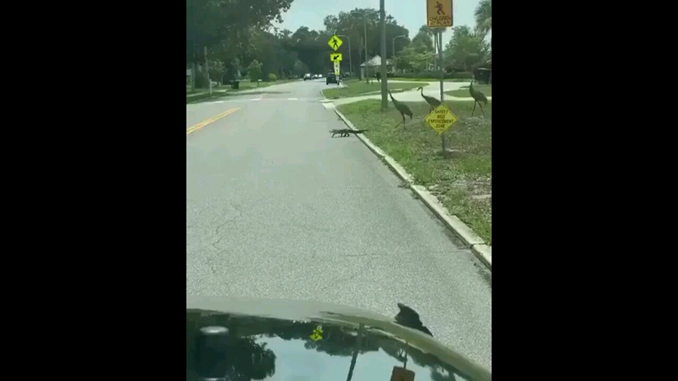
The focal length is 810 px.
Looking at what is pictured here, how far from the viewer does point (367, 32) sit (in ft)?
81.9

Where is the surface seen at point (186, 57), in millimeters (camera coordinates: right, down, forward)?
(-603, -523, 3209)

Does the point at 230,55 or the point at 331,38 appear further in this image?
the point at 230,55

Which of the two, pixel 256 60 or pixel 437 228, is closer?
pixel 437 228

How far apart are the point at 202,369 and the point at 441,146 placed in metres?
12.7

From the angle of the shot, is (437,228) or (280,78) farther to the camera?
(280,78)

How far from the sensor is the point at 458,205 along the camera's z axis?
9430mm

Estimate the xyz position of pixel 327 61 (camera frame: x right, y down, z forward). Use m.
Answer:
(-0.33, -3.71, 23.28)

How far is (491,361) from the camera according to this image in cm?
418

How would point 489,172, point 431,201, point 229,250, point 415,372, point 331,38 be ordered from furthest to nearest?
point 331,38 > point 489,172 > point 431,201 > point 229,250 > point 415,372

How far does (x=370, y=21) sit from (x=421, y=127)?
6.13 metres

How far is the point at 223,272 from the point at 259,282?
0.51 metres

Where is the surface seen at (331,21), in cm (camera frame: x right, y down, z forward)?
(-13, -297, 1430)

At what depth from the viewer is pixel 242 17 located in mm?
22203

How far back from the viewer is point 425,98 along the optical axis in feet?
52.0

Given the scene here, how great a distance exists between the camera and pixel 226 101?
3744cm

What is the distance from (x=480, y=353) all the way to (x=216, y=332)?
2129mm

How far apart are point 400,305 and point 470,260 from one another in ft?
11.0

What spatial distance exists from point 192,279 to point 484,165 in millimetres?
6950

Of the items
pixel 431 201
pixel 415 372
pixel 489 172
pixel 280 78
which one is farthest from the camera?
pixel 280 78

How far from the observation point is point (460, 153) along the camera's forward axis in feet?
45.2

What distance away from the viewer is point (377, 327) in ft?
10.2

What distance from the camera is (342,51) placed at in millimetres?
25641
